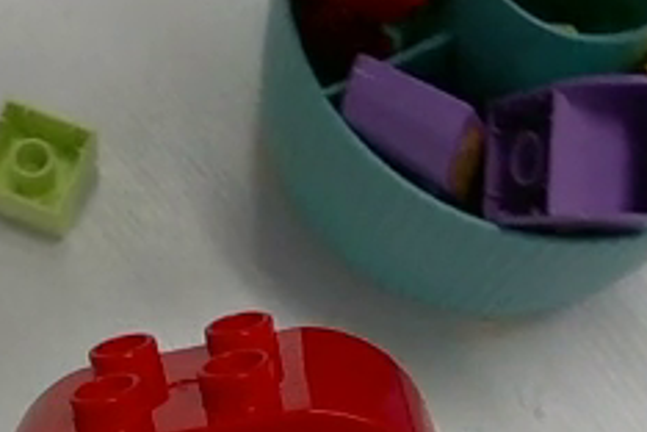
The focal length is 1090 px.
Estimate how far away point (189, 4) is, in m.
0.386
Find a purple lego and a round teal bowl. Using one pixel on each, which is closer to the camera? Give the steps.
Purple lego: pixel (427, 131), depth ≈ 26.3 cm
Round teal bowl: pixel (432, 250), depth ≈ 29.6 cm
Compare the depths: 26.3 < 29.6
Closer to the camera: purple lego
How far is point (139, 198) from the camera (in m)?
0.366
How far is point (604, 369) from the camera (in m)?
0.368
